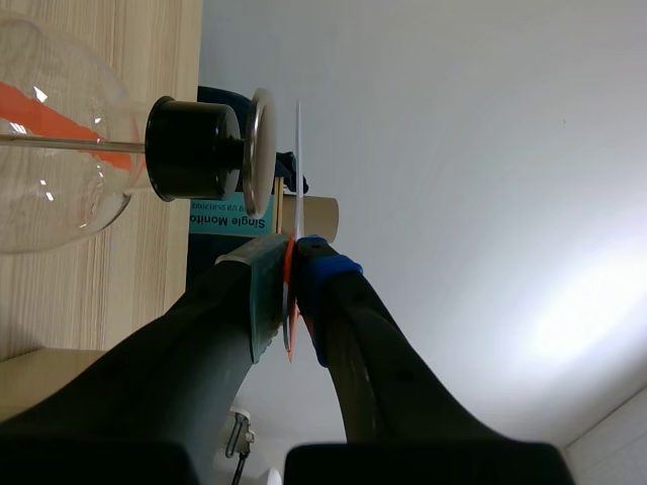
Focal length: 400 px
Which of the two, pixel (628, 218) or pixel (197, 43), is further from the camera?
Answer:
Pixel (628, 218)
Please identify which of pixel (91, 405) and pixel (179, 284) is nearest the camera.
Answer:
Pixel (91, 405)
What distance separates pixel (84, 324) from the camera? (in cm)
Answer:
30.8 centimetres
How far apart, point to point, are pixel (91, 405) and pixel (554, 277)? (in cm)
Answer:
155.5 centimetres
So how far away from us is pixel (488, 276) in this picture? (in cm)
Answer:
138.2 centimetres
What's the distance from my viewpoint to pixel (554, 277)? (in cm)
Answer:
137.4 centimetres
